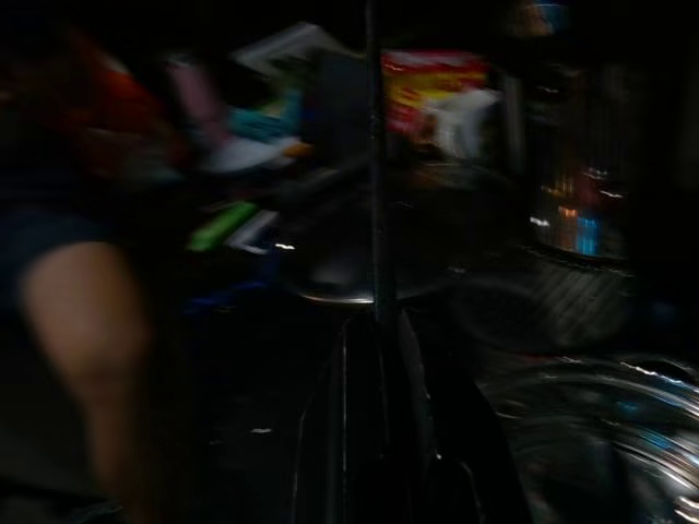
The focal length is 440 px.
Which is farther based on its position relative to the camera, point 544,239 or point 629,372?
point 544,239

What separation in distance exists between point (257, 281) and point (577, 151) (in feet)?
1.089

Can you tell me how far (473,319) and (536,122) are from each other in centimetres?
14.0

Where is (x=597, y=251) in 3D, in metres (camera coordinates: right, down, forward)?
(0.166, -0.006, 0.295)

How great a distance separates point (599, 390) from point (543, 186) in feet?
0.485

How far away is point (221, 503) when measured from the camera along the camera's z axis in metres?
0.274

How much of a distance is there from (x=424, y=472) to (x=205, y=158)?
0.891 metres

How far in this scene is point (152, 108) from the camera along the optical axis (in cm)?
87.1

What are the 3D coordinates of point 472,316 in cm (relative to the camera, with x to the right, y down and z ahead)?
(8.6, 3.9, 31.2)

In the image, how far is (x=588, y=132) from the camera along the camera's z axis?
26.5cm

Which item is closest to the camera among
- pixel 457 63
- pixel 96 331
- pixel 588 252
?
pixel 588 252

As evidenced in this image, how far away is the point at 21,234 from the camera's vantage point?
57.2cm

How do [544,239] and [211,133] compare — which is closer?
[544,239]

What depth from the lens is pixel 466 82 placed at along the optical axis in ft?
1.854

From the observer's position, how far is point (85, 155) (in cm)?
82.2

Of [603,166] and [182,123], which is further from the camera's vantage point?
[182,123]

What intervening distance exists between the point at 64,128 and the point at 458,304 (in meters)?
0.822

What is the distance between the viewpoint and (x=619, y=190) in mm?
269

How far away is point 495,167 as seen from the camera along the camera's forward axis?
52.0cm

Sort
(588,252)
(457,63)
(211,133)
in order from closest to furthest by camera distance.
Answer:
(588,252) < (457,63) < (211,133)

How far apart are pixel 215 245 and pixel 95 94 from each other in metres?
0.501

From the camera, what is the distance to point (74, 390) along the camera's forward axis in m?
0.462

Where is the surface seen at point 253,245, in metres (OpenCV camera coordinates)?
(-0.117, -0.018, 0.535)
